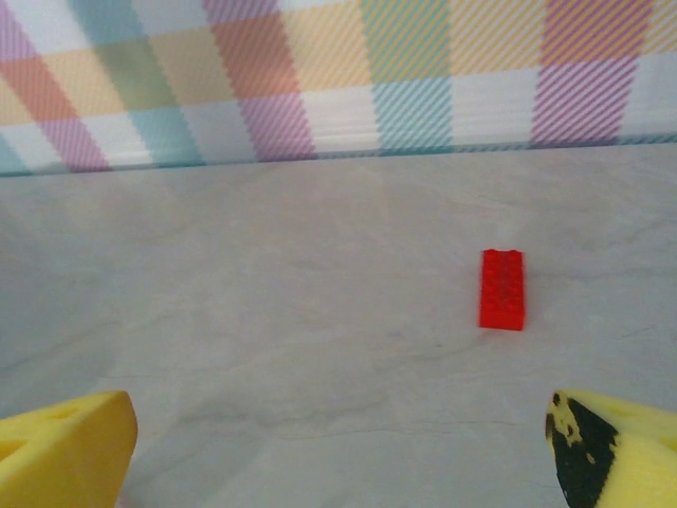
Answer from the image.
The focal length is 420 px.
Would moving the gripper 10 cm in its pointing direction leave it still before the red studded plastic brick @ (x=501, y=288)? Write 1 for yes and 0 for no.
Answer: 1
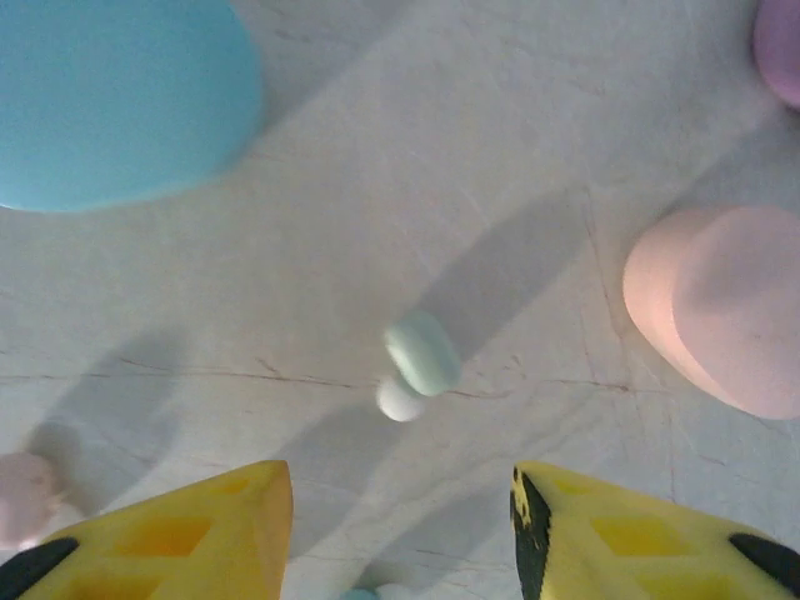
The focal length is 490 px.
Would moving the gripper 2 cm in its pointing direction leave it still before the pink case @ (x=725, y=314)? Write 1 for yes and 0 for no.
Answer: 1
